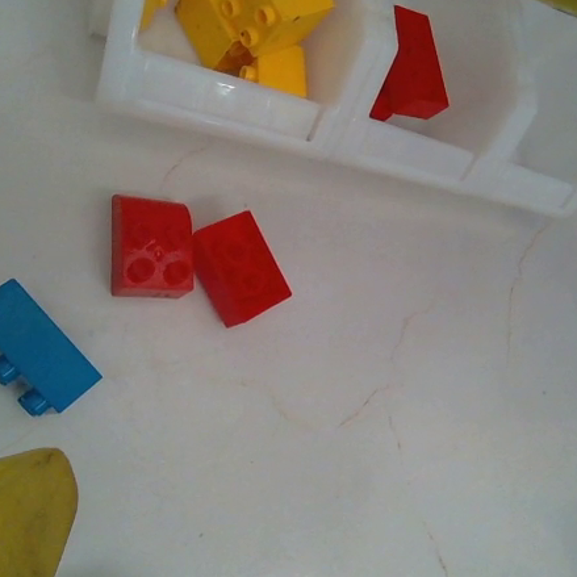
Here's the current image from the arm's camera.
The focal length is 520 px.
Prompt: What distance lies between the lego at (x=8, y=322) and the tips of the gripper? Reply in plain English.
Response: Something like 0.141 metres.

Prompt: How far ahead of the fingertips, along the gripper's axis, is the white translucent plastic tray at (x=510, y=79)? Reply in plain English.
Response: About 0.276 metres along the axis.

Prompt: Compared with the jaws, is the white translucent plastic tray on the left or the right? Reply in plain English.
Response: Pretty sure it's right.

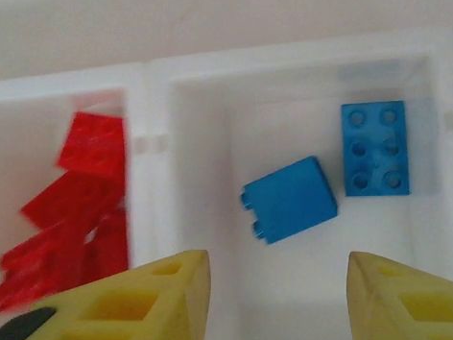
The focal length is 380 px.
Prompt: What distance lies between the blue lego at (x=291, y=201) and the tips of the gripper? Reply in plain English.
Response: Something like 0.090 metres.

